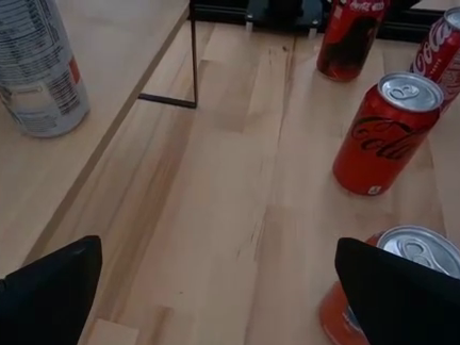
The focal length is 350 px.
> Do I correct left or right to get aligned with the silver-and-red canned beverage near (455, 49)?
Looks like right.
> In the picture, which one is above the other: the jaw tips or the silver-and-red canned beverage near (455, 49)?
The silver-and-red canned beverage near (455, 49) appears above the jaw tips in the picture.
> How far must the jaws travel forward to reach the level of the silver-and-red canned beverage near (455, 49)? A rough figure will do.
About 31 centimeters, forward only.
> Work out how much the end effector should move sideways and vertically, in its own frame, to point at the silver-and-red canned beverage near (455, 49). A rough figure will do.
It's 28 centimeters to the right and 8 centimeters up in the gripper's frame.
